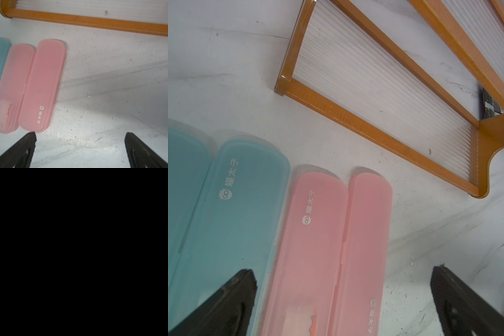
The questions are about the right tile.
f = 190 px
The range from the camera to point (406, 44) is 39.5 centimeters.
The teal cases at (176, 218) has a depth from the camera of 15.7 centimeters.
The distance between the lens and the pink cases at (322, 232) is 22.9 centimeters.
